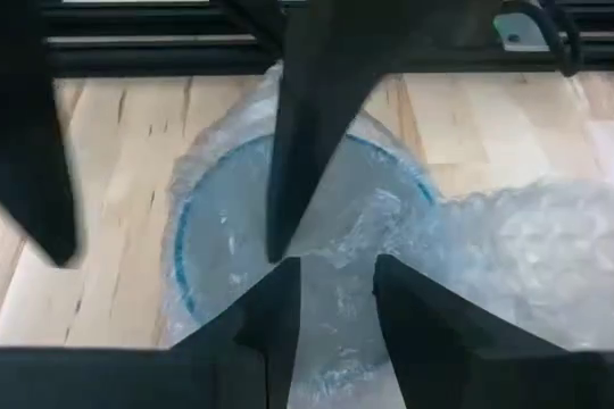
**How far off are the gripper fingertips from the bubble wrap at pixel <541, 249>, in centimetres? A rough figure will do.**
19 cm

